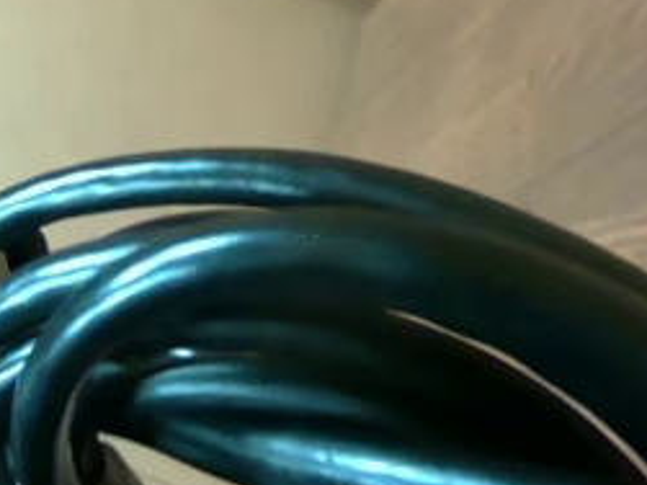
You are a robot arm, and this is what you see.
which one is more distant point (137,1) or point (534,34) point (137,1)
which one is more distant point (478,11) or point (359,349) point (478,11)
which one is more distant point (122,21) or point (166,375) point (122,21)
Depth to point (627,1), please. 0.468 meters
Distance between point (359,349) and point (534,34) please 0.534 meters
In the actual world, point (627,1) is how far from point (478,11)? 0.223 meters
